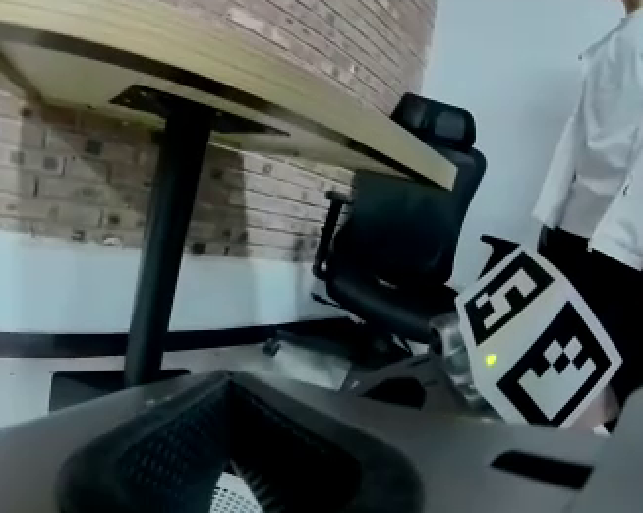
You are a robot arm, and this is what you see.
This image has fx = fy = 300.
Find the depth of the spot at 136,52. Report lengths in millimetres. Estimated at 117 millimetres.
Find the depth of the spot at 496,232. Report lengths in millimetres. Estimated at 1319 millimetres.
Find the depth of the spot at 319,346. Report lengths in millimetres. Estimated at 1332 millimetres.
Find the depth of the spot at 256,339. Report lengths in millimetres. Estimated at 1191 millimetres.
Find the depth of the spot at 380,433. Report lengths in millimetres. Estimated at 75 millimetres.
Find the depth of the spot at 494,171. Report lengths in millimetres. Estimated at 1309 millimetres.
